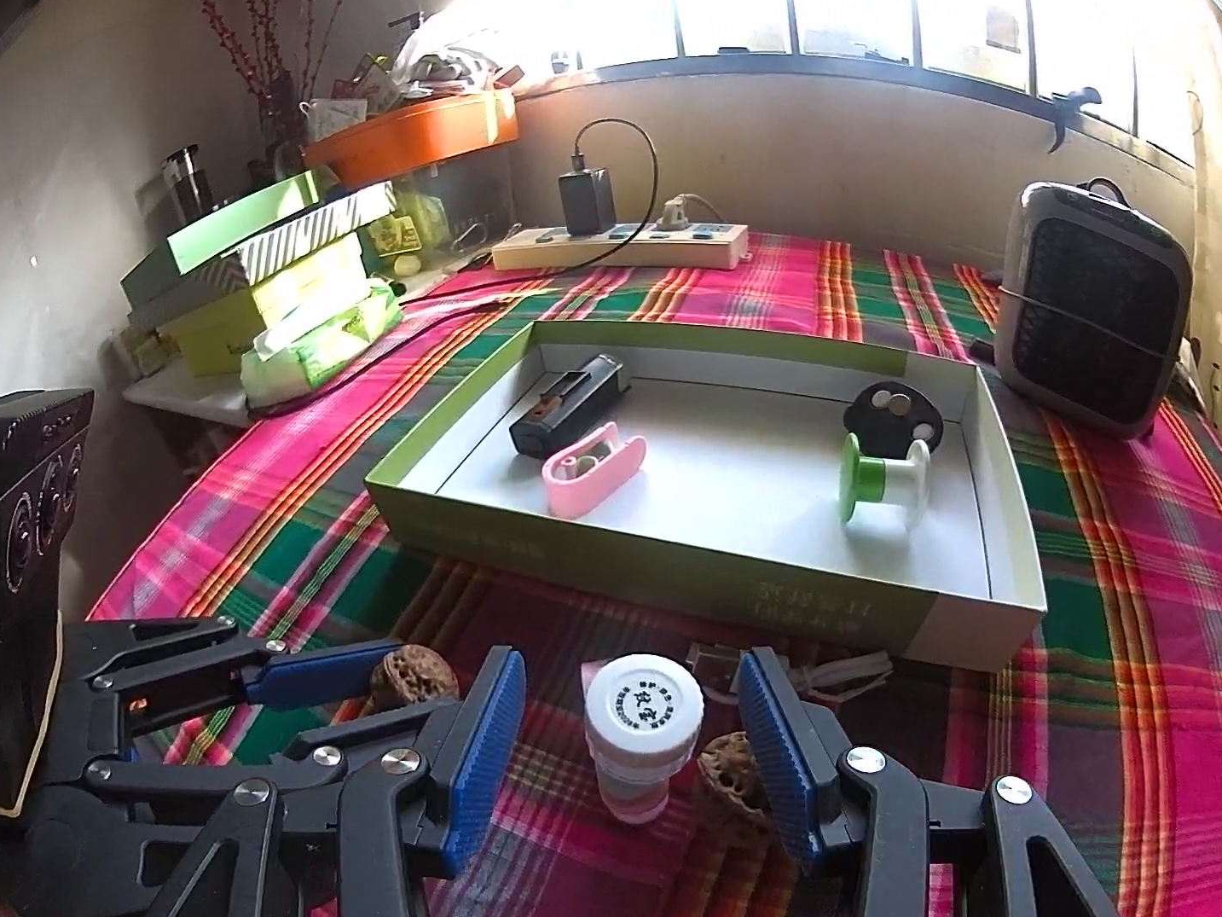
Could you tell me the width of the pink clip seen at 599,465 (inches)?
1.0 inches
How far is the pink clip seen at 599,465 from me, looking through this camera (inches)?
8.0 inches
